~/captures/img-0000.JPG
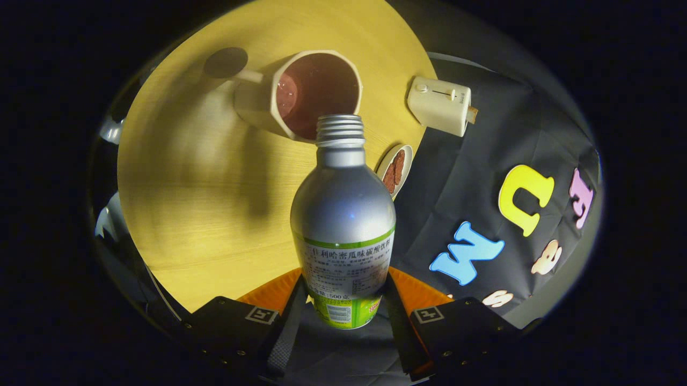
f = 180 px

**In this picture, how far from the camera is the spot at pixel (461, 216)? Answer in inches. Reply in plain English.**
Roughly 26.8 in from the viewpoint.

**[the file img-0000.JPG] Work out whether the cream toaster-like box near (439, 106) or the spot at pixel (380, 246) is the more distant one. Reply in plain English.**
I'd go with the cream toaster-like box near (439, 106).

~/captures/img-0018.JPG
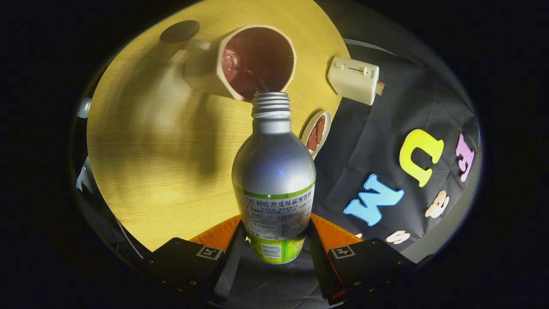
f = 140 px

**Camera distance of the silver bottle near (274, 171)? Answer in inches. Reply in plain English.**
Approximately 3.2 in.

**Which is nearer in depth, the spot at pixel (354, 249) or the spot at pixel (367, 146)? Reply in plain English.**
The spot at pixel (354, 249) is in front.

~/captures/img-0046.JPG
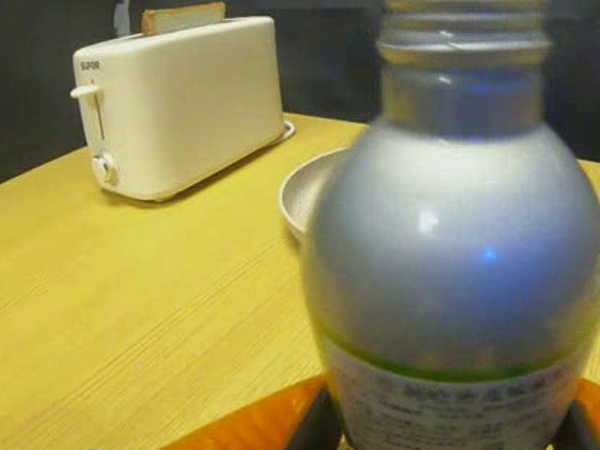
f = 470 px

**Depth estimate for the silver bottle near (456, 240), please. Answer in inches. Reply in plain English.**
Approximately 2.7 in.

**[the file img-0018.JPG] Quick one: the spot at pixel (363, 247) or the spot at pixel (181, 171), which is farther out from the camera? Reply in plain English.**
The spot at pixel (181, 171) is further.

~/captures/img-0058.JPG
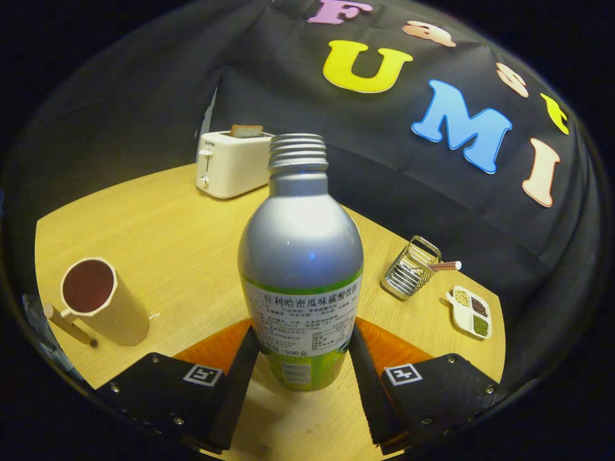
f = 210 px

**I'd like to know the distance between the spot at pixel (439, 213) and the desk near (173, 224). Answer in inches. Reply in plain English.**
Just about 29.9 in.

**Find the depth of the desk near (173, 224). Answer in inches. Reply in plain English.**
15.3 in, roughly.

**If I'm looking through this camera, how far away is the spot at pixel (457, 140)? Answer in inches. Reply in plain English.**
The camera is 18.9 in from the spot at pixel (457, 140).

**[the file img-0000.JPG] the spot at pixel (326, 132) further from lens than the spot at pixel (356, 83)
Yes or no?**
no

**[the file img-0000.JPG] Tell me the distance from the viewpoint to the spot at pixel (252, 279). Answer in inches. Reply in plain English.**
The depth is 14.5 in.

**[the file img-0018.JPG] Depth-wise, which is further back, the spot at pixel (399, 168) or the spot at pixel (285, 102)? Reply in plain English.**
the spot at pixel (399, 168)

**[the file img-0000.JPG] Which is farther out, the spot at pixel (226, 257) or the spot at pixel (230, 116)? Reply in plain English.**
The spot at pixel (226, 257), by depth.

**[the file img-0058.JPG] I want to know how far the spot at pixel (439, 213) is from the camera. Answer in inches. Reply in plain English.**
I'd estimate 23.6 in.

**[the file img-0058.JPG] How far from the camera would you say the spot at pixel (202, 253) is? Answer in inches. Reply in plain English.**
The depth is 13.5 in.

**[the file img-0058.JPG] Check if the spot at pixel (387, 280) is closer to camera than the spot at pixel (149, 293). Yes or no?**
no

